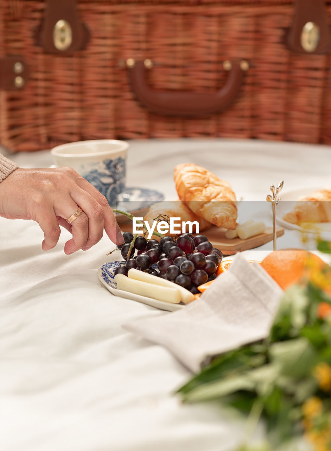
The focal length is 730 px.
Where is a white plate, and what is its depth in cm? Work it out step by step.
Position in the image: (112, 288)
Endpoints: (97, 270), (179, 309)
Size in the image = √((179 - 97)² + (309 - 270)²) = 91 px
Actual size ≈ 12.2 cm
Depth = focal length · actual size / size in the image = 730 · 12.2 / 91 = 97.9 cm
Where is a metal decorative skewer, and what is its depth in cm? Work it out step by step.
Position in the image: (274, 203)
Endpoints: (274, 249), (279, 182)
Size in the image = √((279 - 274)² + (249 - 182)²) = 67 px
Actual size ≈ 10.0 cm
Depth = focal length · actual size / size in the image = 730 · 10.0 / 67 = 109.0 cm
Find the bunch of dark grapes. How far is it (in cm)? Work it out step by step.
Position in the image: (173, 259)
Endpoints: (121, 251), (218, 264)
Size in the image = √((218 - 121)² + (264 - 251)²) = 98 px
Actual size ≈ 13.4 cm
Depth = focal length · actual size / size in the image = 730 · 13.4 / 98 = 99.8 cm
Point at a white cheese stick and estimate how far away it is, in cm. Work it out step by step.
Position in the image: (160, 283)
Endpoints: (128, 270), (193, 297)
Size in the image = √((193 - 128)² + (297 - 270)²) = 70 px
Actual size ≈ 9.2 cm
Depth = focal length · actual size / size in the image = 730 · 9.2 / 70 = 95.9 cm
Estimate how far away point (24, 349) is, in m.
0.850
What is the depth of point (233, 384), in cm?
69.8
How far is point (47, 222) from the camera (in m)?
0.983
